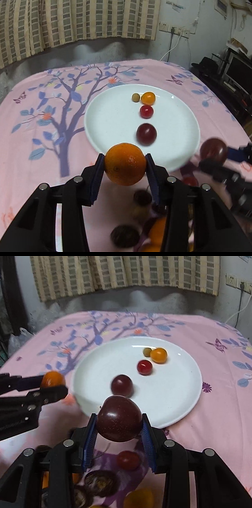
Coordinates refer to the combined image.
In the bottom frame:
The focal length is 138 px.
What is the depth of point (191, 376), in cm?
25.2
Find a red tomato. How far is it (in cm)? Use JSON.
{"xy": [128, 460], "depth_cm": 16.2}
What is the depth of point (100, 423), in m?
0.105
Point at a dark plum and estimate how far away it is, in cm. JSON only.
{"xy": [119, 418], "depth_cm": 10.1}
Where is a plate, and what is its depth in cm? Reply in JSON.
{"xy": [174, 391], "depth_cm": 24.8}
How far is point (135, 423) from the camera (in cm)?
10.5
